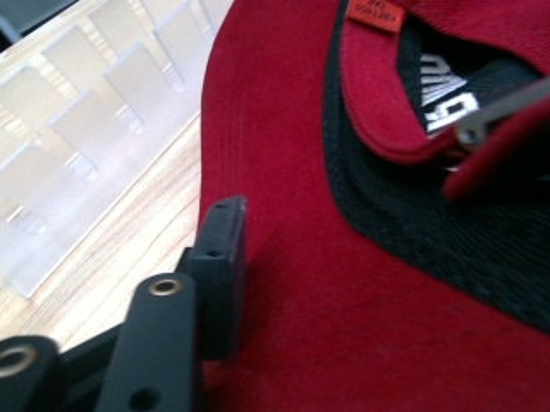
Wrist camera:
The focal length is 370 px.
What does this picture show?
The picture shows a close view of a red and black cap on a light wooden surface, with a black gripper in front of it and a translucent plastic item beside it.
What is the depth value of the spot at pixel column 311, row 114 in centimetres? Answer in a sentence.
In camera coordinates, the spot at pixel column 311, row 114 has a depth of 16.4 cm.
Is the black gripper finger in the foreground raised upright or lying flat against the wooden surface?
Raised upright
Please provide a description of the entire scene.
A red cap with a black inner band lies on a light wooden surface, with a small orange label and some white lettering visible near its strap. To the left is a translucent plastic sheet or tray with a pattern of repeated tab-like shapes. Part of a black mechanical gripper extends into view from the lower left, over the red fabric.
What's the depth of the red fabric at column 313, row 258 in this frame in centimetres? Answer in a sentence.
The camera sees the red fabric at column 313, row 258 at a depth of 11.0 cm.
